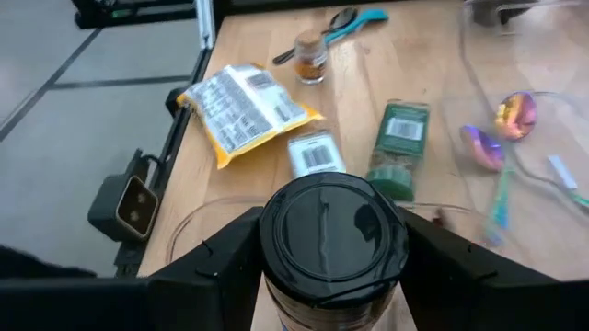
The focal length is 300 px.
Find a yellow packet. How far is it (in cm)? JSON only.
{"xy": [244, 107], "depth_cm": 31.7}
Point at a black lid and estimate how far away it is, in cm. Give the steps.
Position in the image: (334, 231)
Endpoints: (260, 240), (406, 240)
Size in the image = 406 - 260 = 146 px
Real size: about 4.0 cm
Distance from the camera = focal length * real size / size in the image = 300 * 4.0 / 146 = 8.2 cm
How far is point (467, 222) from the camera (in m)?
0.254
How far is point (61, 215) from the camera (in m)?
1.330
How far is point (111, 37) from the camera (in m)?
2.387
